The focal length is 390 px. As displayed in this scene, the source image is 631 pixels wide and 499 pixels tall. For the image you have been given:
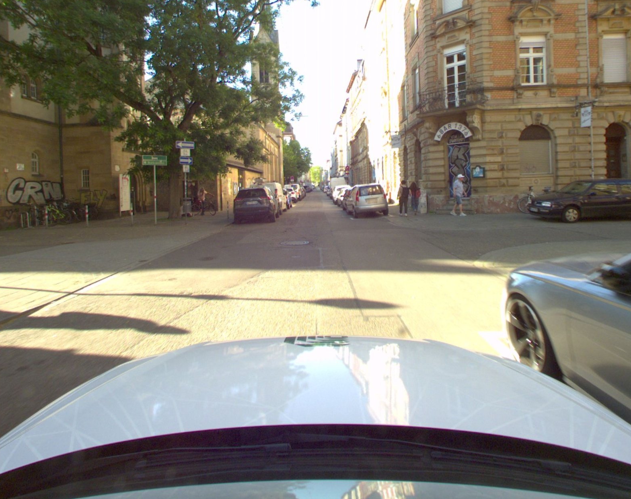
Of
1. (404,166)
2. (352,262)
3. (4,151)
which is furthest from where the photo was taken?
(404,166)

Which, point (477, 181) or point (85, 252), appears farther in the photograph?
point (477, 181)

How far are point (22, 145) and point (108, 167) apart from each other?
12.9 feet

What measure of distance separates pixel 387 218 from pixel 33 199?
674 inches

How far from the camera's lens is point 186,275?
705cm

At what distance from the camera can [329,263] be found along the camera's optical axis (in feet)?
25.4

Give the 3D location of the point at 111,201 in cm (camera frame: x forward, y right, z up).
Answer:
(2091, -1105, 257)

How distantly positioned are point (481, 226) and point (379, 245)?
534 centimetres

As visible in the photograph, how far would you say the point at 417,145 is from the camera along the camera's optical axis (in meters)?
21.0

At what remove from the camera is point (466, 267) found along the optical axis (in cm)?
725

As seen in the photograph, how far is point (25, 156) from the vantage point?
1808 cm

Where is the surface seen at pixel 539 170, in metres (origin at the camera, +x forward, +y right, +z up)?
(16.85, 9.79, 3.42)

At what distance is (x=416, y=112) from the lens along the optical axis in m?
20.0

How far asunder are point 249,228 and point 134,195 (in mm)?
11071

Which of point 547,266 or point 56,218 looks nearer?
point 547,266

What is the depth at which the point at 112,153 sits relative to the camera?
811 inches

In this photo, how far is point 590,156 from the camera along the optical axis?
16368 millimetres

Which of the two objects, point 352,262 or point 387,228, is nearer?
point 352,262

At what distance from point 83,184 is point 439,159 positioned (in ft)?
62.2

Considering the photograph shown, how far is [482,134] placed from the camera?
16385 mm

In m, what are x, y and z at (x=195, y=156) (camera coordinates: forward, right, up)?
(18.04, -5.71, 4.34)

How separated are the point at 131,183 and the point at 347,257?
20.2 m

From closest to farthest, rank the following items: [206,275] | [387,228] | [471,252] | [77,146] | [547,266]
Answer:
[547,266], [206,275], [471,252], [387,228], [77,146]
